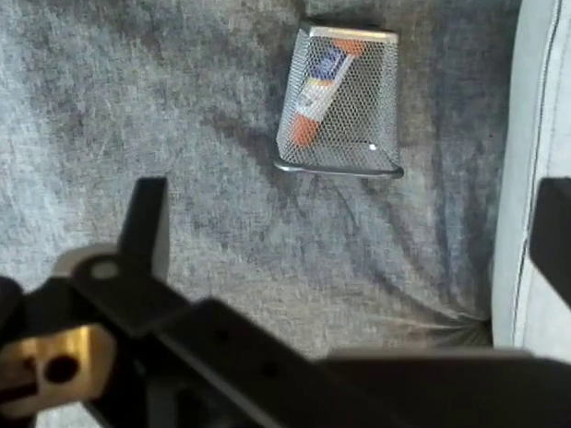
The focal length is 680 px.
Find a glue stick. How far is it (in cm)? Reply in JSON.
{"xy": [316, 96], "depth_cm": 54.7}
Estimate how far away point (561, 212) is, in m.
0.146
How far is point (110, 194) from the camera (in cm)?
60.8
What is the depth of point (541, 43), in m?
0.427
